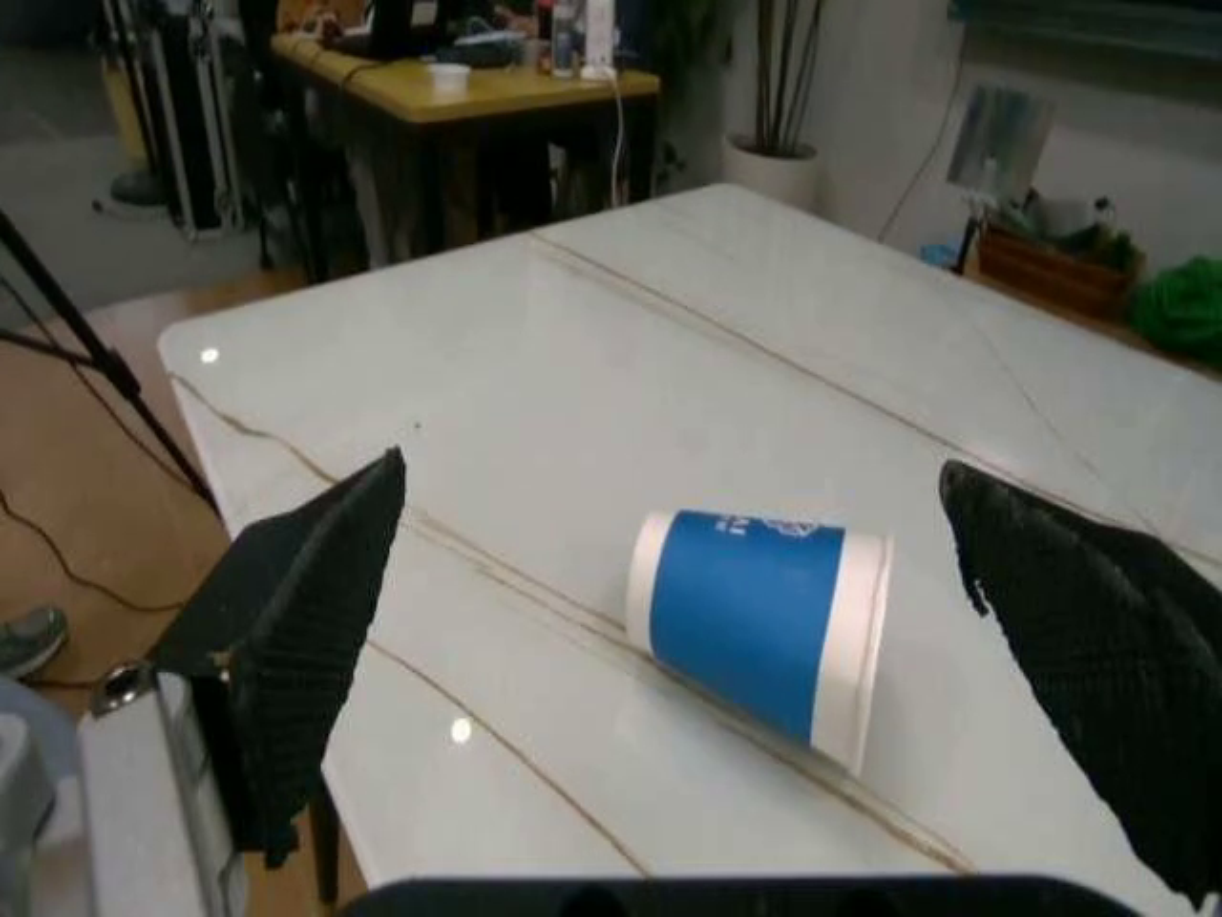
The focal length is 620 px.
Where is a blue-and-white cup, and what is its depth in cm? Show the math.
Pixel: (766, 610)
Edge pixels: (627, 616), (877, 654)
Size in pixels = √((877 − 627)² + (654 − 616)²) = 253 px
Actual size ≈ 11.6 cm
Distance from the camera = focal length × actual size / size in pixels = 620 × 11.6 / 253 = 28.4 cm
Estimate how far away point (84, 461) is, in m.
1.759
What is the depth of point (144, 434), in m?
1.860
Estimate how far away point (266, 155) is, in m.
2.121
